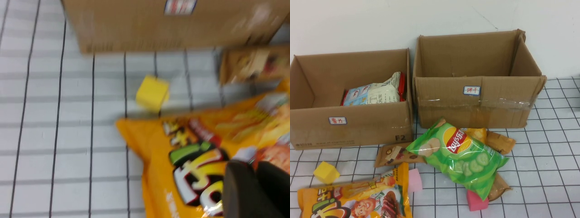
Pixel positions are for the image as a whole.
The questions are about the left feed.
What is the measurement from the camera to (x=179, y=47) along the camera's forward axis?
1.412 feet

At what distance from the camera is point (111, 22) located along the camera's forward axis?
1.185 ft

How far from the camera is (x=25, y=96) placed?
405mm

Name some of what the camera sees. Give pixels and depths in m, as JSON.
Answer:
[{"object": "orange bag", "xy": [204, 150], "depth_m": 0.309}]

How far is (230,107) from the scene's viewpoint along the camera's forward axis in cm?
38.0

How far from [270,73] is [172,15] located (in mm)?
167

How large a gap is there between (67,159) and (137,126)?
0.106 meters

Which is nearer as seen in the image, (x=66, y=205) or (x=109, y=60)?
(x=66, y=205)

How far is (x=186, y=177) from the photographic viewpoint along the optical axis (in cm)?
29.8

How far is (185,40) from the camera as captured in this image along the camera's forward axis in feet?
1.348

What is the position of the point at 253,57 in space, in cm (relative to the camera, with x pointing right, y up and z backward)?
(16.5, 8.3, -41.4)

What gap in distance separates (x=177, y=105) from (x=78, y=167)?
0.545 ft

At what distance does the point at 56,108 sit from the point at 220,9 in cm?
26.2

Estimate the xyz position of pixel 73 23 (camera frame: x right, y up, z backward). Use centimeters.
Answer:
(-9.1, 11.6, -35.9)

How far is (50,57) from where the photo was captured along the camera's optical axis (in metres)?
0.435

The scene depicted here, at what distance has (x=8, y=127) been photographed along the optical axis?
385 millimetres

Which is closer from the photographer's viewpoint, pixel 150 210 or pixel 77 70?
pixel 150 210

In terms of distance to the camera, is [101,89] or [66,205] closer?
[66,205]
